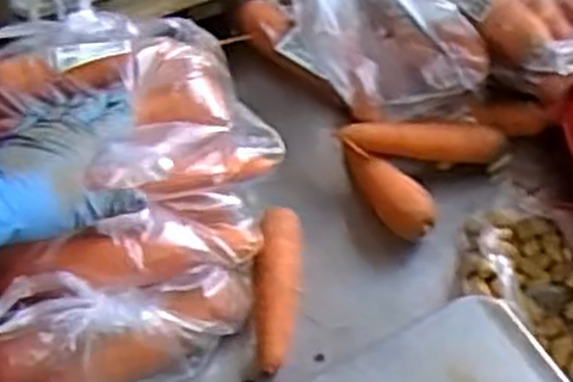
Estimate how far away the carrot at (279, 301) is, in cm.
68.5
